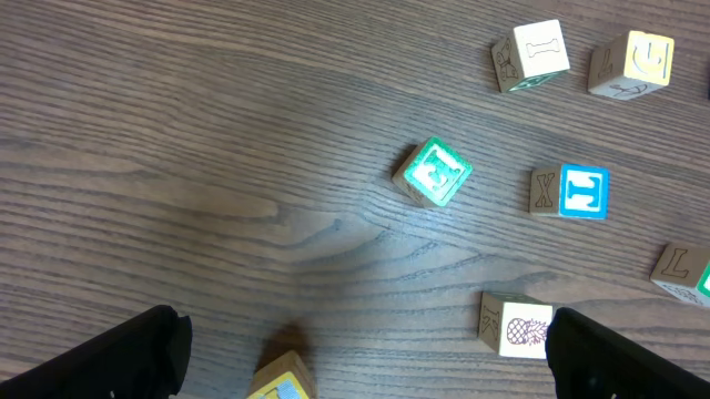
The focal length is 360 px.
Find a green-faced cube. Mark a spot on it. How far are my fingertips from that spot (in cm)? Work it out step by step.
Where the fingertips would meet: pixel (352, 328), depth ≈ 9.5 cm
Green-faced cube: pixel (435, 171), depth ≈ 20.1 cm
Forward = object depth - fingertip depth = 20.1 - 9.5 = 10.6 cm
Right of the fingertips ≈ 4.5 cm
Down from the fingertips ≈ -5.0 cm
Total distance = √(forward² + right² + down²) = √(10.6² + 4.5² + (-5.0)²) = 12.6 cm
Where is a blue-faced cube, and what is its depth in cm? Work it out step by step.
Position in the image: (568, 186)
Edges: (568, 216), (571, 164)
Span in pixels = √((571 - 568)² + (216 - 164)²) = 52 px
Real span ≈ 3.1 cm
Distance from the camera = focal length · real span / span in pixels = 360 · 3.1 / 52 = 21.5 cm
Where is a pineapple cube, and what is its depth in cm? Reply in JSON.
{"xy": [516, 316], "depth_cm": 20.3}
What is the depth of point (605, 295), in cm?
24.2
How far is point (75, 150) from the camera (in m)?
0.211
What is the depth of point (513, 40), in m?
0.214
